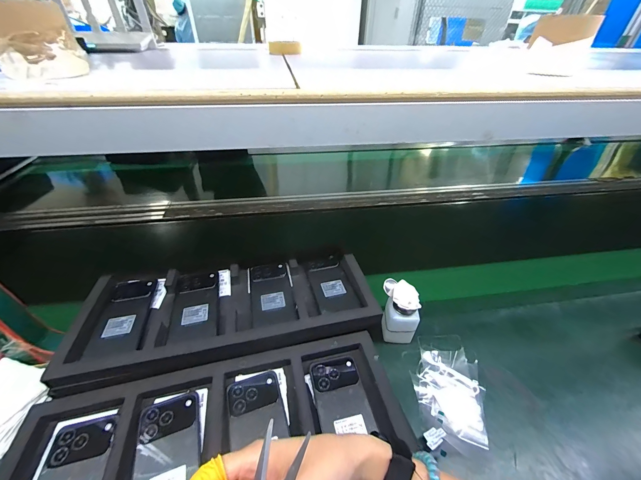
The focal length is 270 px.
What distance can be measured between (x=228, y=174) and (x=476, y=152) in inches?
71.84

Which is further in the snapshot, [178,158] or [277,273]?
[178,158]

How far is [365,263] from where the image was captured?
0.836m

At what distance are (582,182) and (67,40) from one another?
4.979 feet

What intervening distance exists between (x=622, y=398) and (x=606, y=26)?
6.857 feet

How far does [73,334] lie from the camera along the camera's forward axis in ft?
1.335

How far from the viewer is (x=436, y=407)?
431mm

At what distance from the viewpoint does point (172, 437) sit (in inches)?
13.82

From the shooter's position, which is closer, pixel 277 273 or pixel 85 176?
pixel 277 273

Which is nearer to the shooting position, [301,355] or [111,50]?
[301,355]

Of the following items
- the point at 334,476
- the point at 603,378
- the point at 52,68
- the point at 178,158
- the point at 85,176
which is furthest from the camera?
the point at 85,176

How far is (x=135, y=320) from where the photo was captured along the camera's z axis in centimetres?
44.9

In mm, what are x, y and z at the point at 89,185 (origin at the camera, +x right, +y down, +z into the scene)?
(-1403, -332, 1643)

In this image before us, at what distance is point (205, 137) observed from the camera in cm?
32.5

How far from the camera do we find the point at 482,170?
204.1 cm

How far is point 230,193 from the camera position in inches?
52.69

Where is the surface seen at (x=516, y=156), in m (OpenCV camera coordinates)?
(1.375, -0.589, 1.905)

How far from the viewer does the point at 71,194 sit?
5.040 feet

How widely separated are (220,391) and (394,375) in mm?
285

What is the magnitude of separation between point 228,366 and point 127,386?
137 mm

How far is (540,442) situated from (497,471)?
0.093m

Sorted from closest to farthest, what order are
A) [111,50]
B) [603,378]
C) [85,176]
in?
[603,378], [111,50], [85,176]

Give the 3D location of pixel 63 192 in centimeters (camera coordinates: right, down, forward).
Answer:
(-141.9, -26.1, 149.7)
